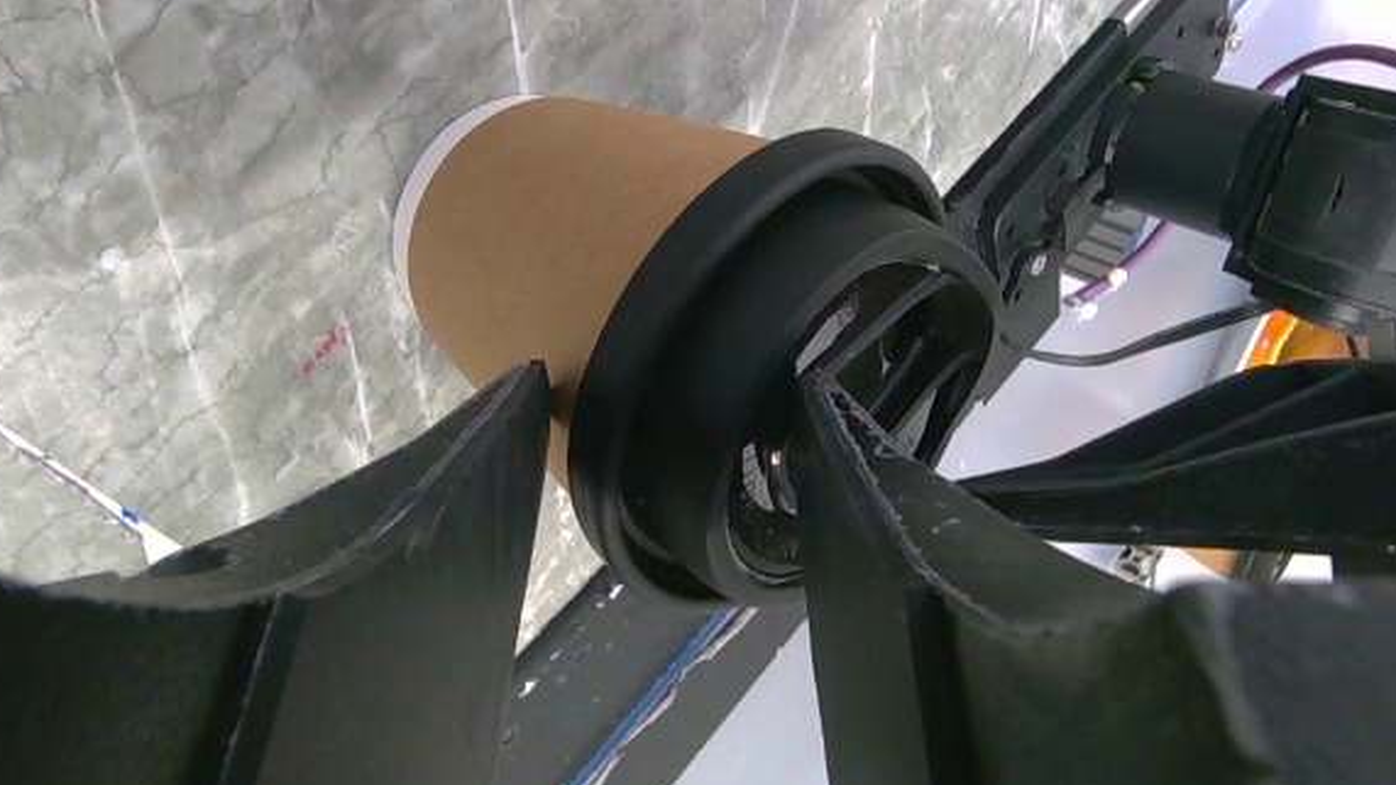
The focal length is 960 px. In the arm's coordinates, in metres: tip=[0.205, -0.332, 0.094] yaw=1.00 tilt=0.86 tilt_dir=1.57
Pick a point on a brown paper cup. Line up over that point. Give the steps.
Brown paper cup: pixel (541, 199)
Spot straight below the gripper: (665, 391)
Gap right in the picture ≈ 0.002 m
Gap up in the picture ≈ 0.021 m
Picture right, in the arm's axes = (cos(yaw), sin(yaw)) = (cos(1.00), sin(1.00)) = (0.540, 0.841)
Picture up, in the arm's axes = (-sin(yaw), cos(yaw)) = (-0.841, 0.540)
Move = gap right × picture right + gap up × picture up = 0.002 × (0.540, 0.841) + 0.021 × (-0.841, 0.540) = (-0.017, 0.013) m
New position = tip + move = (0.205, -0.332) + (-0.017, 0.013) = (0.188, -0.319) m
Length of the move = √((-0.017)² + 0.013²) = 0.021 m
Lined up to begin with (within 0.02 m)? 0.021 ≥ 0.02, so no
